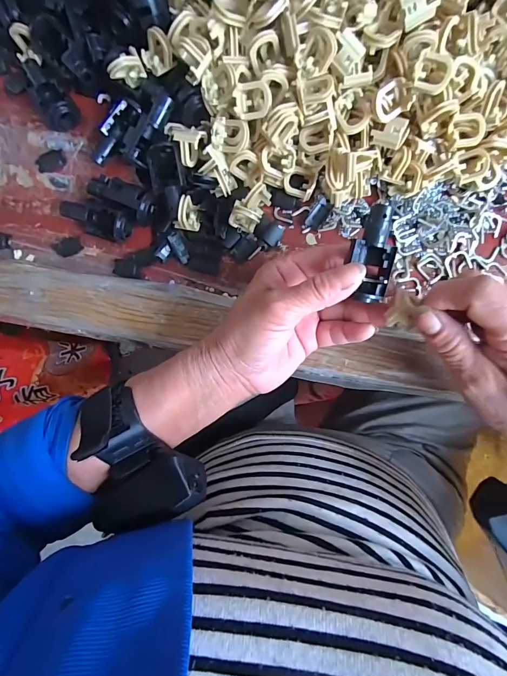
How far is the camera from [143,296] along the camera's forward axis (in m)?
0.269

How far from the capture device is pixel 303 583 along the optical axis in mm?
162

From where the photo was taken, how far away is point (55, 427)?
0.217 metres

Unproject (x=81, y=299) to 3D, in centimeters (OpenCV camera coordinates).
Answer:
(-13.3, -3.0, 27.3)

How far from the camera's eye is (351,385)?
0.275 metres

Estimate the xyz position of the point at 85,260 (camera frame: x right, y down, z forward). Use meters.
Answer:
(-0.138, -0.063, 0.289)

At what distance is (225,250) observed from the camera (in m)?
0.284

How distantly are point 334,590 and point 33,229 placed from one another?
326mm

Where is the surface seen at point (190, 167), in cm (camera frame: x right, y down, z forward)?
(-4.8, -12.9, 26.7)

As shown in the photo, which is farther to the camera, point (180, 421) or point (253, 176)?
point (253, 176)

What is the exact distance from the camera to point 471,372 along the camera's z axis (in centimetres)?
18.9

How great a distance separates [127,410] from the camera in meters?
0.213

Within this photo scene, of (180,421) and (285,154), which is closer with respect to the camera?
(180,421)

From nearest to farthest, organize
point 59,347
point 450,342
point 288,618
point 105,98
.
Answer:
point 288,618 → point 450,342 → point 105,98 → point 59,347

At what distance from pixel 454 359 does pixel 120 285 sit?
23.1cm

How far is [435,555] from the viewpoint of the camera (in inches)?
9.90

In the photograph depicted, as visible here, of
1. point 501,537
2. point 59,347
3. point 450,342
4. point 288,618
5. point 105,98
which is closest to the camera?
point 288,618

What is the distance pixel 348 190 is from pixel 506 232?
13.1 cm

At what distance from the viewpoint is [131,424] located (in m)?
0.211

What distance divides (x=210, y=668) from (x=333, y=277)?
180 millimetres

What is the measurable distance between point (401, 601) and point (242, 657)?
0.243ft

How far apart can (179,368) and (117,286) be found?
99mm

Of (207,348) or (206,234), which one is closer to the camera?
(207,348)
